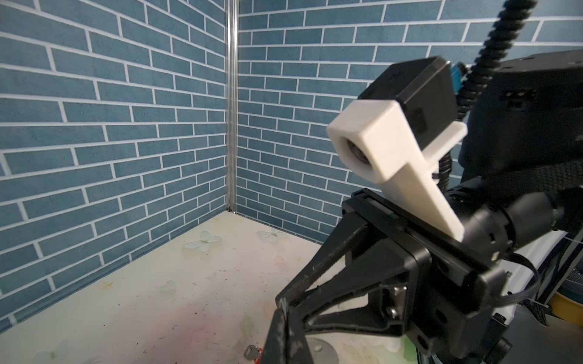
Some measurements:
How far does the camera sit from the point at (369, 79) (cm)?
57.9 cm
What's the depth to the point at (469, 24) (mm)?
464 mm
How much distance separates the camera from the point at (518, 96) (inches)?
4.5 in
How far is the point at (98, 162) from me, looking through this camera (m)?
0.461 m
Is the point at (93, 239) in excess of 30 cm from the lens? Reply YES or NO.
YES
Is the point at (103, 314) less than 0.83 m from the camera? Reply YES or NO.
YES
